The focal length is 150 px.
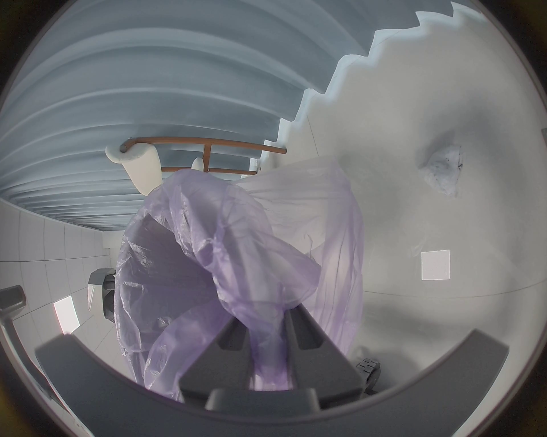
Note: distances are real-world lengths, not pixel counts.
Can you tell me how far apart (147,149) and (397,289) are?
0.937 m

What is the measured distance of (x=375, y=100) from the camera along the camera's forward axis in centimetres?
31.9

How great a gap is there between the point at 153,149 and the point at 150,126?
16.6cm

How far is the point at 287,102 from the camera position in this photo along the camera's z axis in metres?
0.526

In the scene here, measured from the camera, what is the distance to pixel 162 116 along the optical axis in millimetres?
438

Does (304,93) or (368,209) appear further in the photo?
(304,93)

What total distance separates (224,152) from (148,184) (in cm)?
46.9

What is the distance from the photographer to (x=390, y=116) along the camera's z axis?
29.8 centimetres

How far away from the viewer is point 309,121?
566 millimetres

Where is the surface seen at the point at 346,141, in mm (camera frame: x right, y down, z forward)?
(253, -267, 441)

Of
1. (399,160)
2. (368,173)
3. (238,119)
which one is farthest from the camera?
(238,119)

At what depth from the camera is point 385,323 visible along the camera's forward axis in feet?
1.073

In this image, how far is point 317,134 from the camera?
0.543m

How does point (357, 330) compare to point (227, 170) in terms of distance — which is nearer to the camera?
point (357, 330)

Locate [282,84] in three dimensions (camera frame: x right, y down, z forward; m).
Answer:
(0.038, -0.546, 0.466)

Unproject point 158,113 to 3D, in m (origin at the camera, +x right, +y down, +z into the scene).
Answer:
(-0.467, -0.430, 0.422)

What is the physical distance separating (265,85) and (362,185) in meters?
0.517

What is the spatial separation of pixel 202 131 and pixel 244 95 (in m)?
0.319

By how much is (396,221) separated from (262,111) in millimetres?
722

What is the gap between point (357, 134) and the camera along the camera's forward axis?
398mm

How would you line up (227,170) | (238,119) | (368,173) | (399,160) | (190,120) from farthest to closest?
(227,170)
(238,119)
(190,120)
(368,173)
(399,160)

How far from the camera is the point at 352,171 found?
43.6 cm

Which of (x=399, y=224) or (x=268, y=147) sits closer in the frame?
(x=399, y=224)
